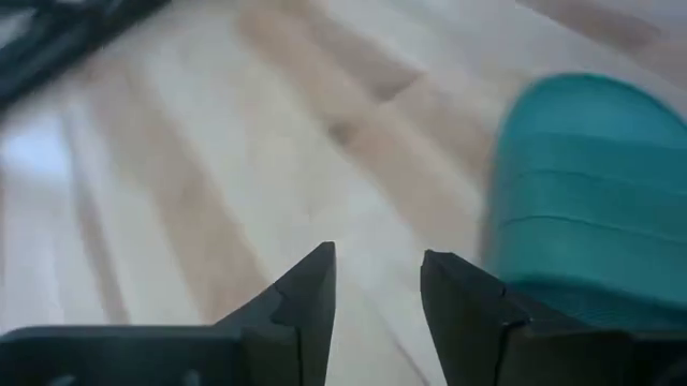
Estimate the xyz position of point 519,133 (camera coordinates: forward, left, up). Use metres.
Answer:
(0.201, -0.101, 0.035)

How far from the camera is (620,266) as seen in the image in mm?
152

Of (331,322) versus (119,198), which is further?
(119,198)

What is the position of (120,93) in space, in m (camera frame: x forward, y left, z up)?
(0.334, 0.217, 0.097)

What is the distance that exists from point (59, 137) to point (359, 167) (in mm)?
299

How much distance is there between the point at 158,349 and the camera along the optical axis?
3.6 centimetres

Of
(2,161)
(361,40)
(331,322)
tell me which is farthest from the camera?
(2,161)

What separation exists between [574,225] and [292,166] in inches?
6.71

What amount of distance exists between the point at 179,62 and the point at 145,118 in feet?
0.215

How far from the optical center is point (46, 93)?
0.367 metres

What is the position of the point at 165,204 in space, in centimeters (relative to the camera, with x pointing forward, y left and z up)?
(26.0, 13.4, -0.7)

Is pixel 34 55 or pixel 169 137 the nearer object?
pixel 169 137

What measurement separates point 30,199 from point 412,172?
12.90 inches

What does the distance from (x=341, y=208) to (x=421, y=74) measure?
0.116m

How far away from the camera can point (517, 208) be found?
0.568 ft

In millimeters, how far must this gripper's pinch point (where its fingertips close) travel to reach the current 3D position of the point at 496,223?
101

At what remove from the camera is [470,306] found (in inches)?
2.78

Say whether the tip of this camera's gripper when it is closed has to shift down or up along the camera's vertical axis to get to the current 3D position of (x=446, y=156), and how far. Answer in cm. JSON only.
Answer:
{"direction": "up", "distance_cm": 4.3}

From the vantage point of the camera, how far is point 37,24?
1.221 feet

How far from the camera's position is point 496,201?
0.629 ft

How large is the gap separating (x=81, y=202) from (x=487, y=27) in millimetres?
349

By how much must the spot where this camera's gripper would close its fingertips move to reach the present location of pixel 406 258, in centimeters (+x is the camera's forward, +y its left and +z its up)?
(8.9, -2.4, -1.8)

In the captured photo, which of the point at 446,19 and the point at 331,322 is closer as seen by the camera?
the point at 331,322

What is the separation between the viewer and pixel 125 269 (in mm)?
244

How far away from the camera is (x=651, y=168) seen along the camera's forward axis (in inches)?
6.93

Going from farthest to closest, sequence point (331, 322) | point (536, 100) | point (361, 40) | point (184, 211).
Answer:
point (361, 40) > point (184, 211) > point (536, 100) > point (331, 322)

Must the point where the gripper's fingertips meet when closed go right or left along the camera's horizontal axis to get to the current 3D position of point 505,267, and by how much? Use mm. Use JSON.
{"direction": "right", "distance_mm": 64}
